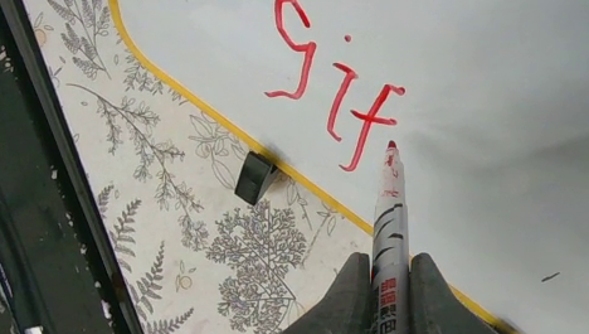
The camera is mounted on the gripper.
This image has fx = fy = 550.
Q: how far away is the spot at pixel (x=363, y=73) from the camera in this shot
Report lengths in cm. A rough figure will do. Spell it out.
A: twenty-one centimetres
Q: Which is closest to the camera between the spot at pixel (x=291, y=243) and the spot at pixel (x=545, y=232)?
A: the spot at pixel (x=545, y=232)
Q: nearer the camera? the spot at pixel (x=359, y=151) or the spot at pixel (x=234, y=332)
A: the spot at pixel (x=359, y=151)
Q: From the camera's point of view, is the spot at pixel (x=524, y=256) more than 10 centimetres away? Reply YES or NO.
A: YES
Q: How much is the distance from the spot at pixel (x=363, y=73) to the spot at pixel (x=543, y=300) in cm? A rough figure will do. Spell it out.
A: twelve centimetres
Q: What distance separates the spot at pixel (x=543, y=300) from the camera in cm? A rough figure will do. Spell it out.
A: twenty-one centimetres
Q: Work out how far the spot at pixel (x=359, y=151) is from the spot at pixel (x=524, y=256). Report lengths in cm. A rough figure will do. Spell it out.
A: eight centimetres
